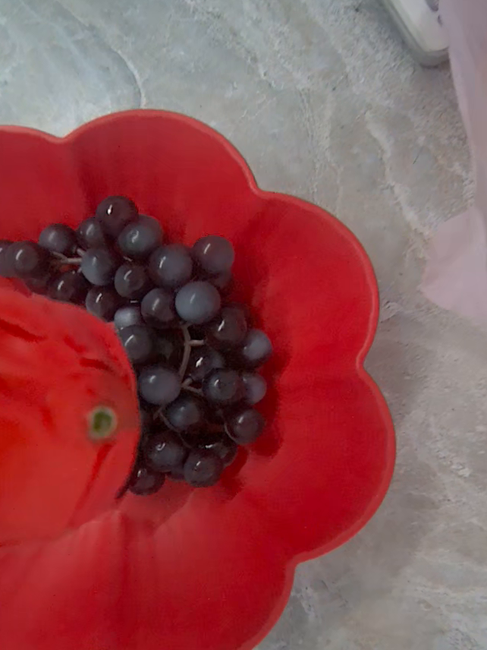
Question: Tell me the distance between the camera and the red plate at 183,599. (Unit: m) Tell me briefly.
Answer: The red plate at 183,599 sits about 0.212 m away.

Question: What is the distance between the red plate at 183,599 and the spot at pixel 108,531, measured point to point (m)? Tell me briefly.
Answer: Roughly 0.054 m.

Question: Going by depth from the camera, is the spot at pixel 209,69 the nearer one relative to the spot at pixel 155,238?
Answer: No

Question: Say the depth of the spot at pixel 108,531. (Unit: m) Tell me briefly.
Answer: Its depth is about 0.244 m.

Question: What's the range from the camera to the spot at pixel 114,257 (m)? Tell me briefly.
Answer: The depth is 0.241 m.

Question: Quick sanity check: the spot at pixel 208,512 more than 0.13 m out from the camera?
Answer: Yes

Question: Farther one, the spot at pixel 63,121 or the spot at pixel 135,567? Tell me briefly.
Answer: The spot at pixel 63,121 is the more distant one.

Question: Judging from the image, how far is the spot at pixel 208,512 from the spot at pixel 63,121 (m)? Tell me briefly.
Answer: It's about 0.225 m.

